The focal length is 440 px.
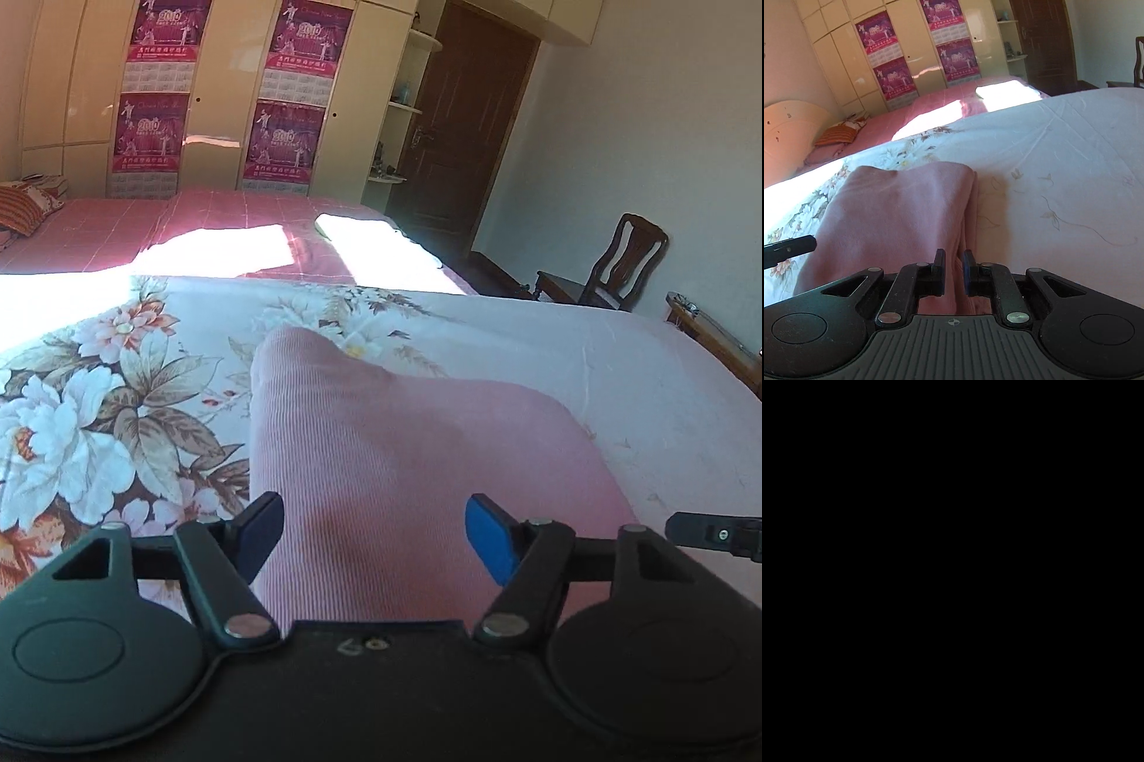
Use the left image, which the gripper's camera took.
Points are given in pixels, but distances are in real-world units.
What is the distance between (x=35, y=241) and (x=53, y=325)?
128.5 centimetres

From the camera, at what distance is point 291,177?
2269 mm

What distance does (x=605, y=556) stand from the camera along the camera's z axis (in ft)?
0.287

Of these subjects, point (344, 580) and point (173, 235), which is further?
point (173, 235)

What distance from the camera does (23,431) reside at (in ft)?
0.726

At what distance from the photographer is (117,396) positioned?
272 mm

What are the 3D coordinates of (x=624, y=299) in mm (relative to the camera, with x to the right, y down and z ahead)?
(1406, -484, 2216)

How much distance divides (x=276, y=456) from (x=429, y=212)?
10.689 ft

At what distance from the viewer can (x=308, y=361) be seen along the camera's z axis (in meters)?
0.280

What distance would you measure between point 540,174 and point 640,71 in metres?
1.161

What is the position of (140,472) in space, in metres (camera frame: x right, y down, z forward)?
(-0.146, 0.054, 0.232)

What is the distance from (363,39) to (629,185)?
1.759m

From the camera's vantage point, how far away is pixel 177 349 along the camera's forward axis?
0.329 metres

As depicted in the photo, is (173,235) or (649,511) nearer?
(649,511)

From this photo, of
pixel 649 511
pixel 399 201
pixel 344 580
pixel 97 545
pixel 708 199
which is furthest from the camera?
pixel 399 201

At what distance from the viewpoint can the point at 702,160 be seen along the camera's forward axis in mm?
1640

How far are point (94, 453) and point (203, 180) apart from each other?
2327mm

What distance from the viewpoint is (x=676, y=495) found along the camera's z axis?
0.331 metres

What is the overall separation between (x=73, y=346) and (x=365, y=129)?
2.425 meters

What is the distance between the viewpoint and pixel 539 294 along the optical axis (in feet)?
7.930

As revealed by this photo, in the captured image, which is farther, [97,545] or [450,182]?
[450,182]

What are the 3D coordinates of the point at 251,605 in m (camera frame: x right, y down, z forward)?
(-0.022, 0.038, 0.065)

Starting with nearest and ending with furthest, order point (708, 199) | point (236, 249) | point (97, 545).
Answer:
1. point (97, 545)
2. point (236, 249)
3. point (708, 199)
